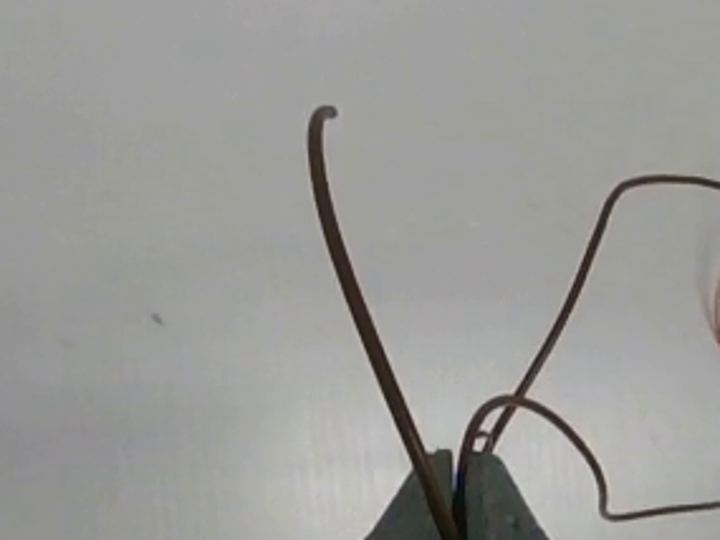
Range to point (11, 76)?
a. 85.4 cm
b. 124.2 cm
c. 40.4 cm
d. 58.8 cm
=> c
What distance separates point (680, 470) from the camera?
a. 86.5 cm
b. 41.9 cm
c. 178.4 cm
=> b
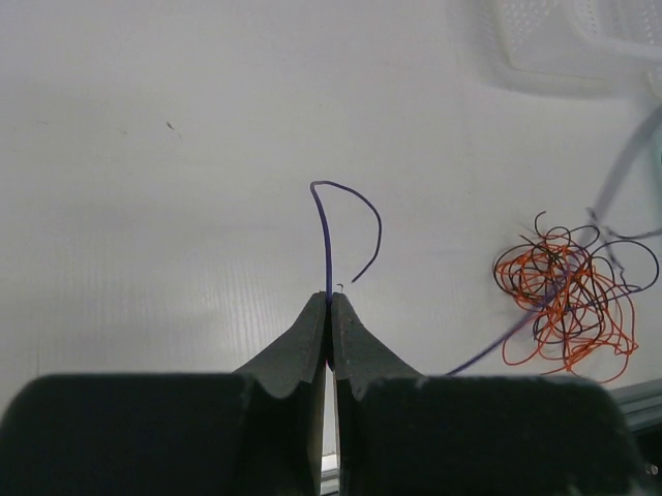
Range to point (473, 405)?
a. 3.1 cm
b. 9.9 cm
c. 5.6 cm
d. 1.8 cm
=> a
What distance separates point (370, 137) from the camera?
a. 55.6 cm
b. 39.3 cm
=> b
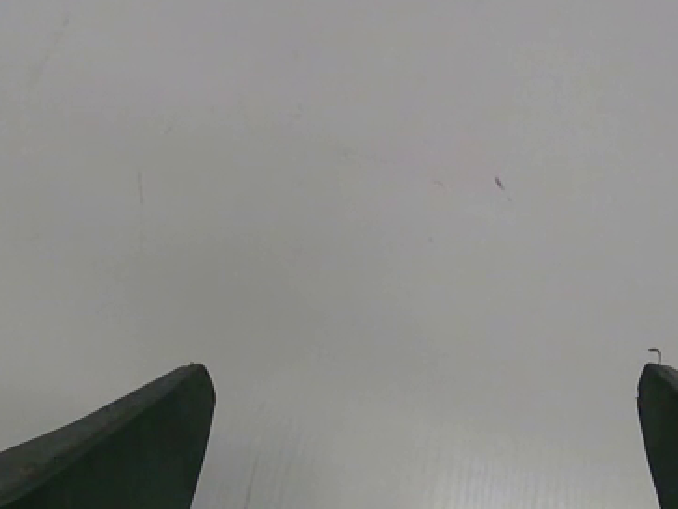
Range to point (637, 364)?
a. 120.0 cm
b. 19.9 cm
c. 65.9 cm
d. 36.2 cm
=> d
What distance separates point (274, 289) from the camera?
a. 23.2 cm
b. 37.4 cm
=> b
